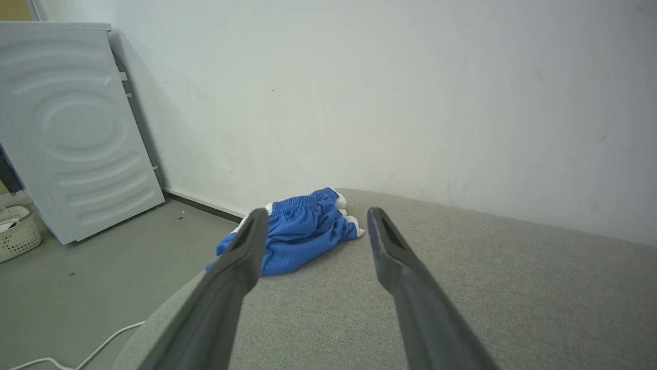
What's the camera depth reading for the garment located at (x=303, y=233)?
0.342m

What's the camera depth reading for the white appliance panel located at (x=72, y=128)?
1.053m

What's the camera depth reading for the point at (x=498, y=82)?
0.461m

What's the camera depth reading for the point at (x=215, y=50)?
0.810m

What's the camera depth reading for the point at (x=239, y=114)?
0.886m

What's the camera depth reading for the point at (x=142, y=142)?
1.295m

